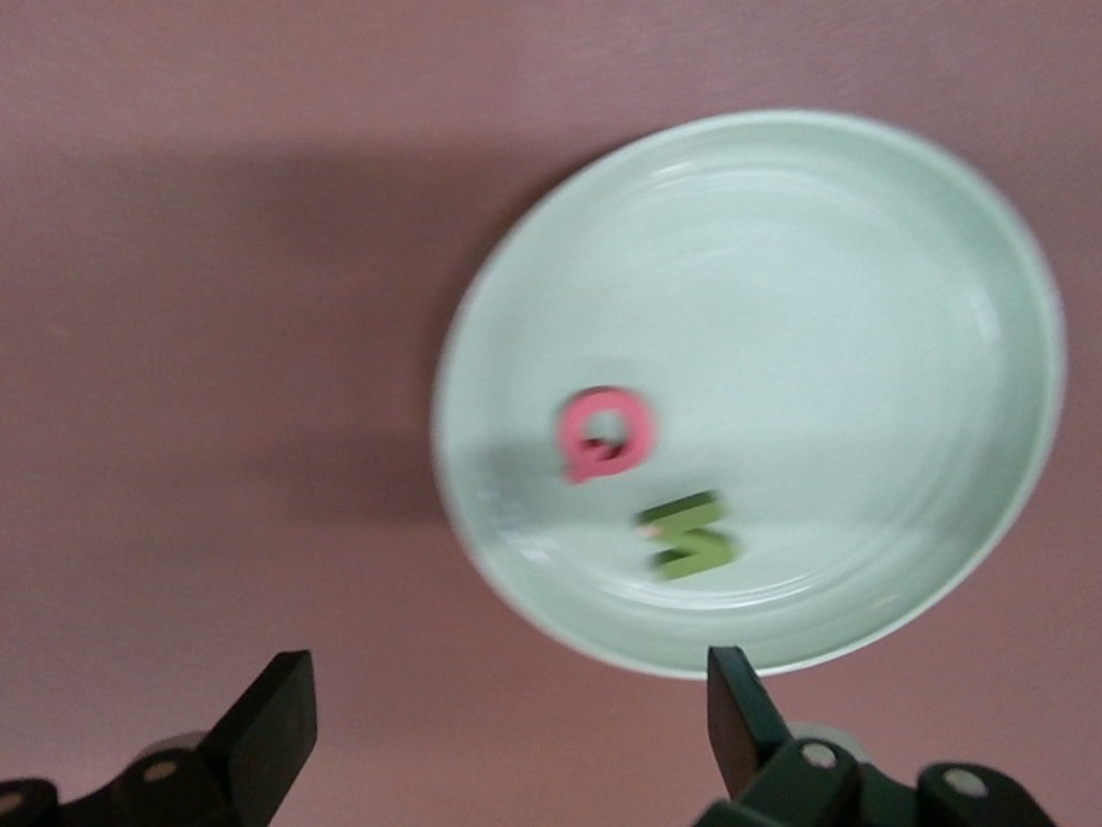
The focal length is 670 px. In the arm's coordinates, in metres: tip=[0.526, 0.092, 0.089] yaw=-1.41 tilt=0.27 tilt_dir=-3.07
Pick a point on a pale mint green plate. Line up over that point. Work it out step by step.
Pale mint green plate: pixel (823, 302)
Going straight down, the gripper lands at: (527, 494)
Error right in the picture ≈ 0.100 m
Error up in the picture ≈ 0.068 m
Picture right, in the arm's axes = (cos(yaw), sin(yaw)) = (cos(-1.41), sin(-1.41)) = (0.160, -0.987)
Picture up, in the arm's axes = (-sin(yaw), cos(yaw)) = (0.987, 0.160)
Move = error right × picture right + error up × picture up = 0.100 × (0.160, -0.987) + 0.068 × (0.987, 0.160) = (0.083, -0.088) m
Goal = tip + move = (0.526, 0.092) + (0.083, -0.088) = (0.609, 0.004) m
Length of the move = √(0.083² + (-0.088)²) = 0.121 m
Lined up to begin with (within 0.02 m)? 0.121 ≥ 0.02, so no
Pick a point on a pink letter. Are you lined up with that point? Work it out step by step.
Pink letter: pixel (591, 457)
Going straight down, the gripper lands at: (527, 494)
Error right in the picture ≈ 0.024 m
Error up in the picture ≈ 0.014 m
Picture right, in the arm's axes = (cos(yaw), sin(yaw)) = (cos(-1.41), sin(-1.41)) = (0.160, -0.987)
Picture up, in the arm's axes = (-sin(yaw), cos(yaw)) = (0.987, 0.160)
Move = error right × picture right + error up × picture up = 0.024 × (0.160, -0.987) + 0.014 × (0.987, 0.160) = (0.018, -0.021) m
Goal = tip + move = (0.526, 0.092) + (0.018, -0.021) = (0.544, 0.071) m
Length of the move = √(0.018² + (-0.021)²) = 0.028 m
Lined up (within 0.02 m)? 0.028 ≥ 0.02, so no
